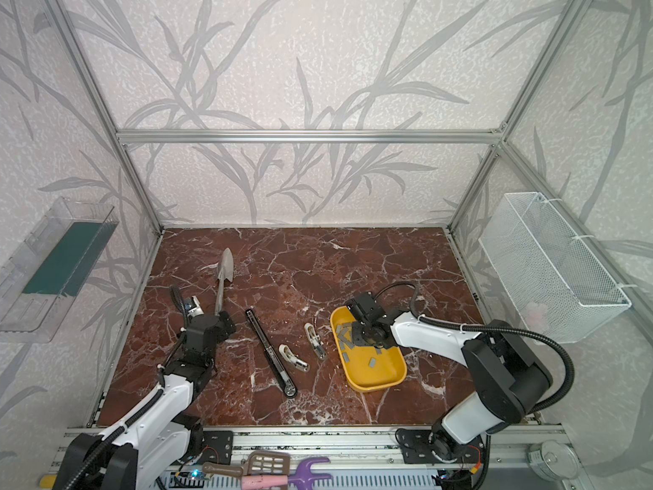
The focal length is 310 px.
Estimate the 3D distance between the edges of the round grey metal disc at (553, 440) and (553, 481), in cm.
8.2
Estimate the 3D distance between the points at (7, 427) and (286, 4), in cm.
109.9
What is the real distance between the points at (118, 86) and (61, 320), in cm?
64.8
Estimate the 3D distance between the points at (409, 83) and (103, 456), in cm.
106.2
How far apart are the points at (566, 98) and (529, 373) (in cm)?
72.2
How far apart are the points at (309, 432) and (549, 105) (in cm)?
106.2
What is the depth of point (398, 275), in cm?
109.9
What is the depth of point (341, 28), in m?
0.769
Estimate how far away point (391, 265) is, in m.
1.125
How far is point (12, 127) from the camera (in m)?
0.630
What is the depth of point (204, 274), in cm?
109.5
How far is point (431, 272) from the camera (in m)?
1.102
